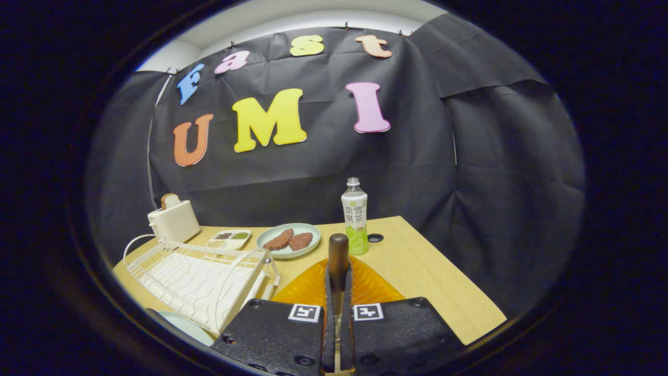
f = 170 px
[request] small divided tray visible? Yes or no?
[reply] yes
[request] At which pixel can you see a pale green dish, and how far away, in centimetres? If something is missing from the image, reply none.
[reply] <288, 239>, 47 cm
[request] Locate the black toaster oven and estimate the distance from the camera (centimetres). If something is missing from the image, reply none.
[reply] none
